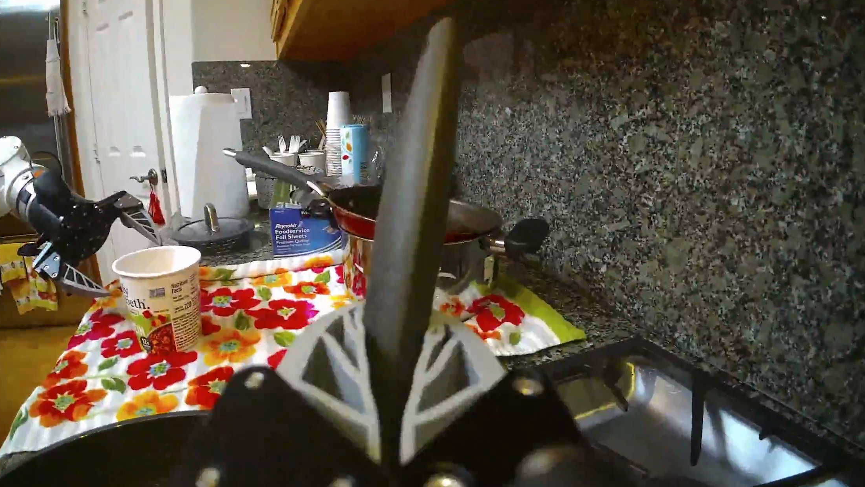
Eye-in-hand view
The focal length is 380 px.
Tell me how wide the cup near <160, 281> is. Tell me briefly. The true width of the cup near <160, 281> is 7.0 cm.
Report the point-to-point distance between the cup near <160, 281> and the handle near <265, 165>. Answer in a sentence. The direct distance between the cup near <160, 281> and the handle near <265, 165> works out to 23.4 cm.
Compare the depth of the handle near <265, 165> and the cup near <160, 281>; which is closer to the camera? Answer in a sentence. Looking at the handle near <265, 165> and the cup near <160, 281>, the camera sits closer to the cup.
